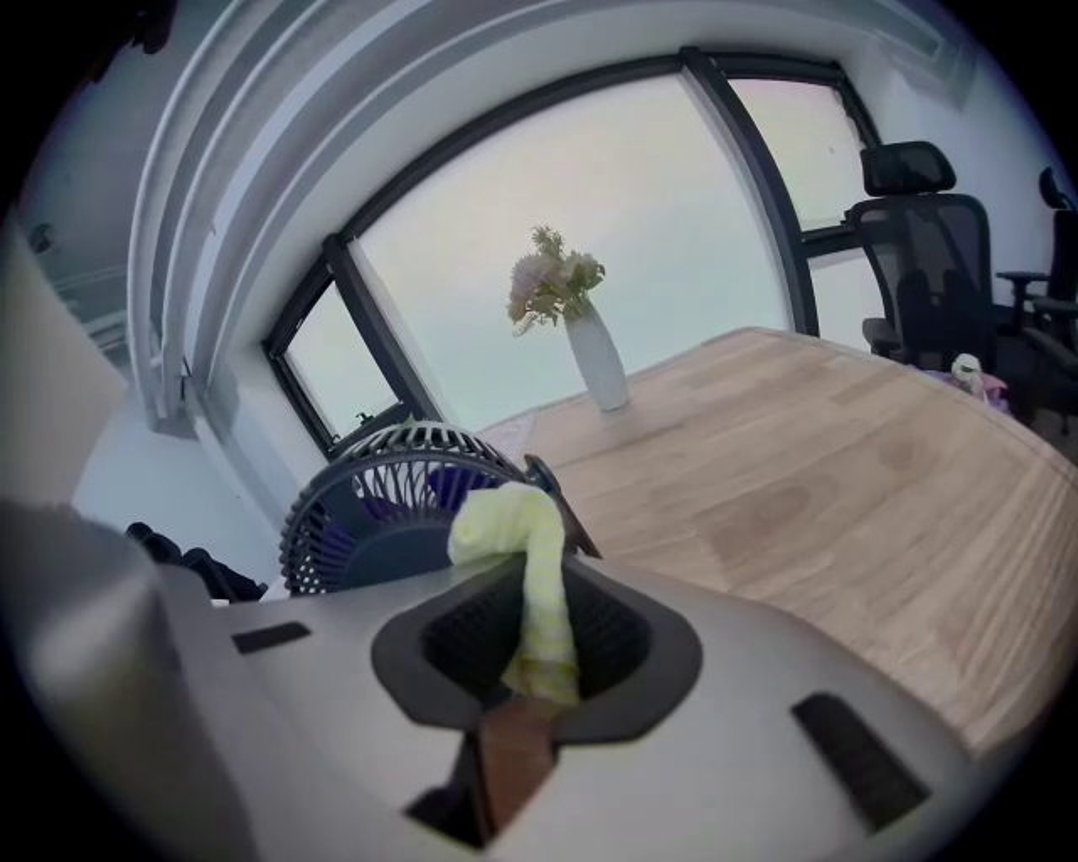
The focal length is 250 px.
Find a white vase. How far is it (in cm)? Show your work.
Location: (598, 362)
Opposite edges: (578, 369), (616, 351)
Size in pixels = sqrt((616 - 578)^2 + (369 - 351)^2) = 42 px
Physical size: about 7.3 cm
Distance from the camera = focal length * physical size / size in pixels = 250 * 7.3 / 42 = 43.5 cm
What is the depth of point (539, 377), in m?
1.057
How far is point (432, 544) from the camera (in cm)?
10.3
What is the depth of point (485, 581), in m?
0.084
